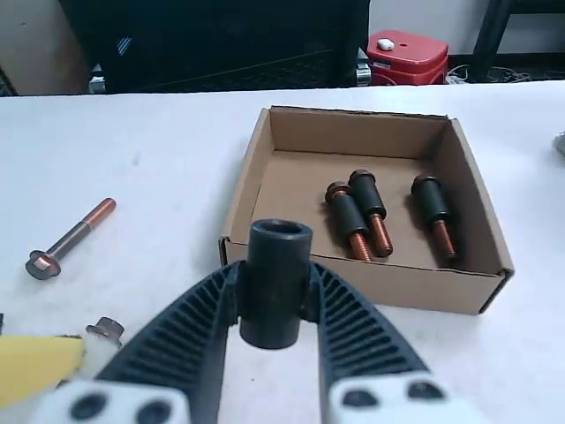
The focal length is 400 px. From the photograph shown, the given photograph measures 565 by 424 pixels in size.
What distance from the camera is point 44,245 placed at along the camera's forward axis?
0.897 feet

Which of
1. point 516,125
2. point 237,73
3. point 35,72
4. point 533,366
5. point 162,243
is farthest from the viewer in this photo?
point 35,72

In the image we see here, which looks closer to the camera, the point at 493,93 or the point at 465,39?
the point at 493,93

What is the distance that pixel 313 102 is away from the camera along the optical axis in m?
0.42

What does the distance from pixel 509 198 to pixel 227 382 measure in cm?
24.8

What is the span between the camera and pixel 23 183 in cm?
32.5

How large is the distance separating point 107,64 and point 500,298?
27.01 inches

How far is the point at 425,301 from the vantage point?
0.23 metres

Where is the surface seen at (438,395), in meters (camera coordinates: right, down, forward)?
(0.028, 0.035, 0.076)

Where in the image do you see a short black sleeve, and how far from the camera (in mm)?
(275, 296), 121 mm

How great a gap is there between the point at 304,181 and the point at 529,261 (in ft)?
0.55

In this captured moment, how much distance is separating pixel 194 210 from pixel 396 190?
15.6 centimetres

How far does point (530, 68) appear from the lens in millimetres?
1973

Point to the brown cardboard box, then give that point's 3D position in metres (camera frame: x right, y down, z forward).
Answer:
[371, 284], at (0.045, 0.041, 0.224)

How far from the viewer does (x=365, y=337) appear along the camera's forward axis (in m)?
0.10

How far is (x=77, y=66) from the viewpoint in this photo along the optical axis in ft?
4.11

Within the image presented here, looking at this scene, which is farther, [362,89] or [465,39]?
[465,39]

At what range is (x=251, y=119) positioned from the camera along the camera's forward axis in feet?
1.31

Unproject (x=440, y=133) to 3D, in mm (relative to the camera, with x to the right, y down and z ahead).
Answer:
(121, -63, 321)
